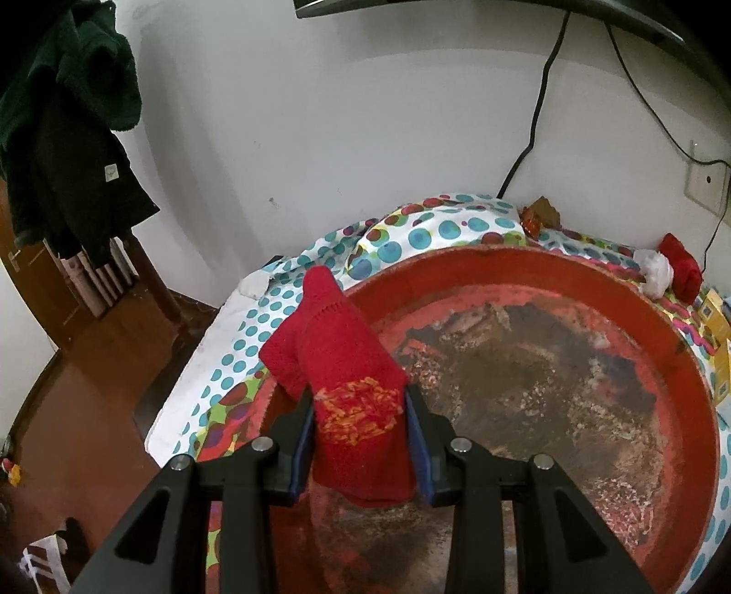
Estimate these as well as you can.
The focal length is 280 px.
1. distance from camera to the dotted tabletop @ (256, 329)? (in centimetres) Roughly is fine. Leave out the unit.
47
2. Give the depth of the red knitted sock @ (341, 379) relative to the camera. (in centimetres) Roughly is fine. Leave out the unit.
10
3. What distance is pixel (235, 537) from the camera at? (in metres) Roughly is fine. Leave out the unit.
0.04
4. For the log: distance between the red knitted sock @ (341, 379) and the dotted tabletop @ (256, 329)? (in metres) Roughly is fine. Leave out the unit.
0.41
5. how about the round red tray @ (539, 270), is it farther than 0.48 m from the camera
No
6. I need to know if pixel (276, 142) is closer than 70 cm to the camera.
Yes
